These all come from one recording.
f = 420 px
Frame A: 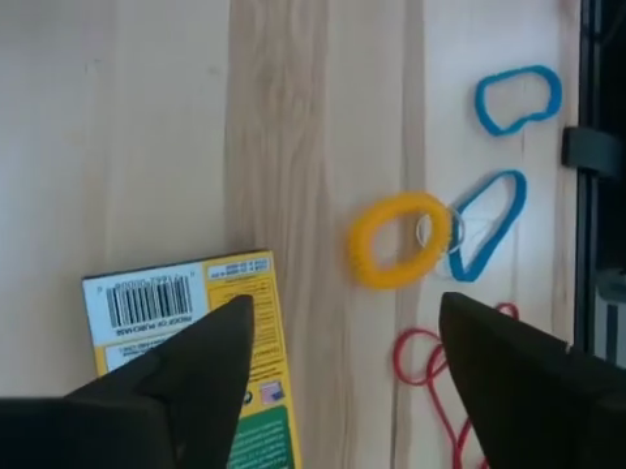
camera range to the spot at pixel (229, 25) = 18 centimeters
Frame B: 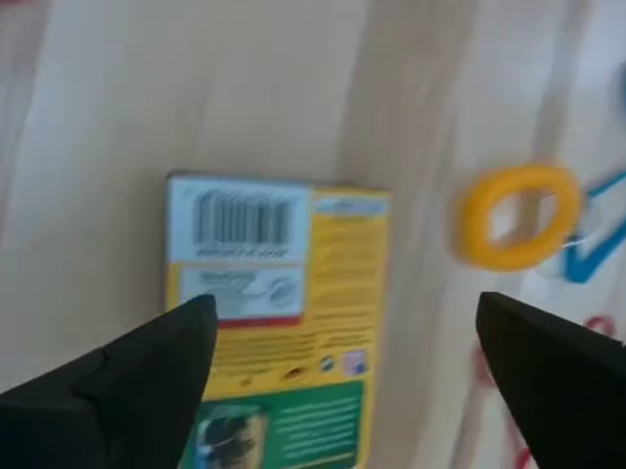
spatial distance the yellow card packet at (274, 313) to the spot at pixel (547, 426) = 8 centimeters
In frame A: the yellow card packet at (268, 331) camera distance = 17 centimeters
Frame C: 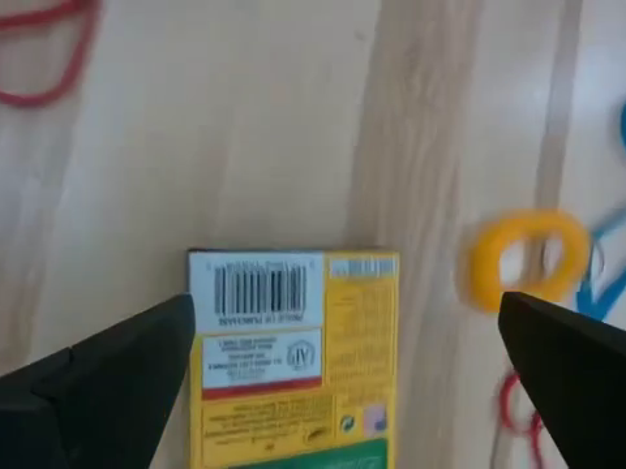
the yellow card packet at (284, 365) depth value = 13 centimeters
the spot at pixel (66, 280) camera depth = 12 centimeters
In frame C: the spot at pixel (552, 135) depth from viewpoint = 19 centimeters
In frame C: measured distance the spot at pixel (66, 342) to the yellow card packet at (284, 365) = 6 centimeters
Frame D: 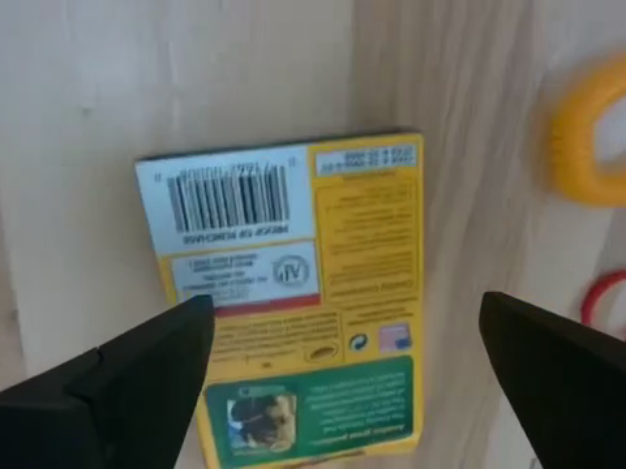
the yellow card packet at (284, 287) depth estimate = 11 centimeters
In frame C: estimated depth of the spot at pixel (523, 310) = 10 centimeters
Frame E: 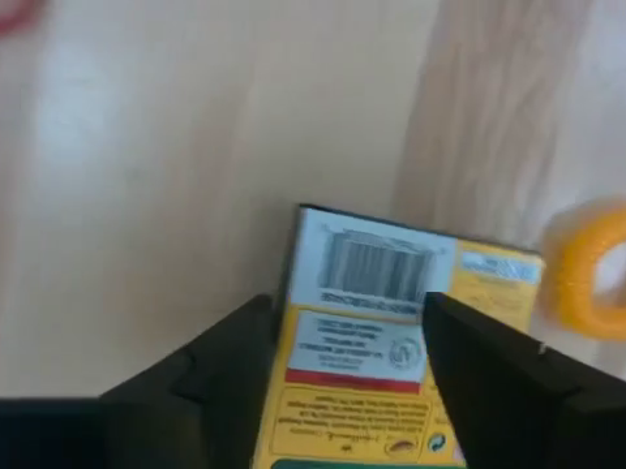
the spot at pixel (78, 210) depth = 10 centimeters
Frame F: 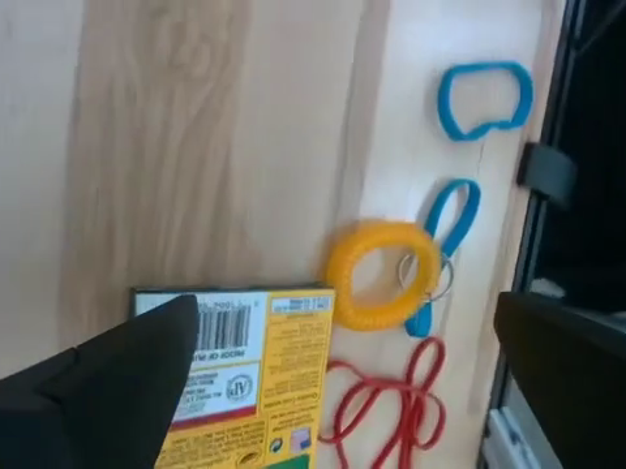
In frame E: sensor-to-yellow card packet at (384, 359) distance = 11 centimeters
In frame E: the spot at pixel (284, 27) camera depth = 10 centimeters
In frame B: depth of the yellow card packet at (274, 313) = 13 centimeters
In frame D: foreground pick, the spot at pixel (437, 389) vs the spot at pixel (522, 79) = The spot at pixel (522, 79)
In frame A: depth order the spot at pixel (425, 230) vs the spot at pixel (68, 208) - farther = The spot at pixel (425, 230)
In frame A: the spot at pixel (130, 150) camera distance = 16 centimeters
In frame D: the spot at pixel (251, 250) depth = 11 centimeters
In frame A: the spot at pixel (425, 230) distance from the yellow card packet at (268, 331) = 10 centimeters
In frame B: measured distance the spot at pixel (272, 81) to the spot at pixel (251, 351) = 8 centimeters
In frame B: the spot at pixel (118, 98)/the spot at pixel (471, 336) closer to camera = The spot at pixel (118, 98)
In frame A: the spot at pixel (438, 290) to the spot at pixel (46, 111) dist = 19 centimeters
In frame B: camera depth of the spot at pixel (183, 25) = 12 centimeters
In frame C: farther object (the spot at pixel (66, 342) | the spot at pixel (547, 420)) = The spot at pixel (66, 342)
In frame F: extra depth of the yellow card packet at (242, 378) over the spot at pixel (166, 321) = 5 centimeters
